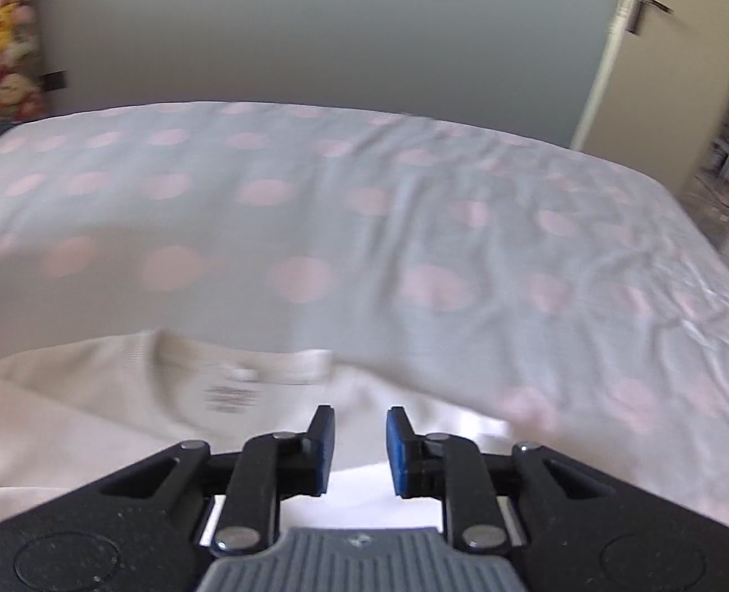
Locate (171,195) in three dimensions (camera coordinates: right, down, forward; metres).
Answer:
(-0.269, -0.143, 0.533)

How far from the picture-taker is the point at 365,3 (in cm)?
122.6

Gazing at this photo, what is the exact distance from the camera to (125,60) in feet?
4.27

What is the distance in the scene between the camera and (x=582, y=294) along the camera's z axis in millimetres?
498

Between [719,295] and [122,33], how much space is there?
202.7cm

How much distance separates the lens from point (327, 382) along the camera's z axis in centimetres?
36.7

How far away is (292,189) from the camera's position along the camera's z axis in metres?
0.58

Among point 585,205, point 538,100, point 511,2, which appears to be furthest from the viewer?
point 538,100

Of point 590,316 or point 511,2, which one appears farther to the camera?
point 511,2

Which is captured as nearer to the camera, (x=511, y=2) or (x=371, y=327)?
(x=371, y=327)

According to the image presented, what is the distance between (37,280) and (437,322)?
476mm

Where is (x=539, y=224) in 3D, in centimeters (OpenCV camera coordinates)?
(27.0, -11.2, 60.1)

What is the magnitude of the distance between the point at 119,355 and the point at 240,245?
195 millimetres

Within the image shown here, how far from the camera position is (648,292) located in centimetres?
52.7

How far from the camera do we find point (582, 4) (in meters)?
1.13

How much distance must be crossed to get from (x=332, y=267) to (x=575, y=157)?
70.7cm

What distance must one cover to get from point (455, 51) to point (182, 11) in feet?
3.40

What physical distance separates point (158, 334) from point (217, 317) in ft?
0.20

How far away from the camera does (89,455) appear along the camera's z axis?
0.28 metres

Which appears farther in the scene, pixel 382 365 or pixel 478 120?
pixel 478 120

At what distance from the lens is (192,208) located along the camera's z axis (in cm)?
51.6

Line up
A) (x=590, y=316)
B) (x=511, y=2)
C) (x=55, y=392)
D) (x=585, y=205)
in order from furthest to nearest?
(x=511, y=2), (x=585, y=205), (x=590, y=316), (x=55, y=392)

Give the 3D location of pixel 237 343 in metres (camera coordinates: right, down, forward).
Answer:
(-0.121, 0.044, 0.383)
